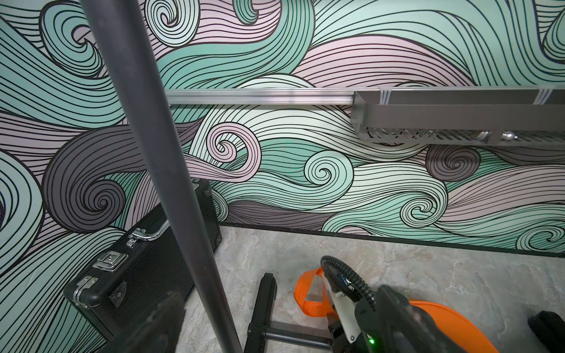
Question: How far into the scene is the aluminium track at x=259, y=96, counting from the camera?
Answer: ~46.2 cm

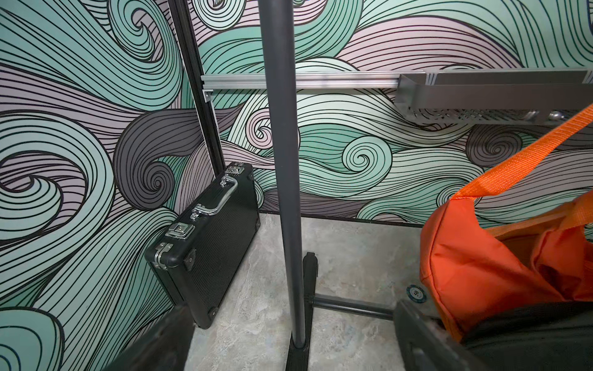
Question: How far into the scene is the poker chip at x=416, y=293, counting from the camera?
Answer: ~47.5 cm

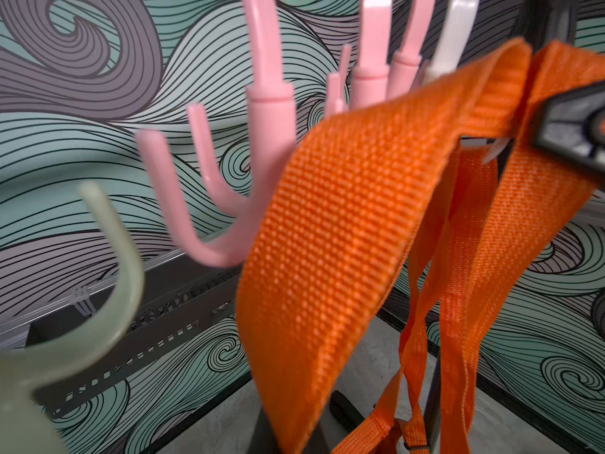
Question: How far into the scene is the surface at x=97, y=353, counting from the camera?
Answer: ~6.0 cm

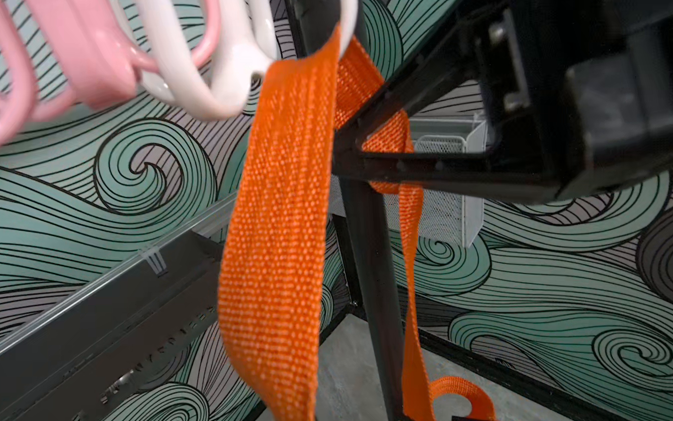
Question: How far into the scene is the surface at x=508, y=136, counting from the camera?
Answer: ~11.0 cm

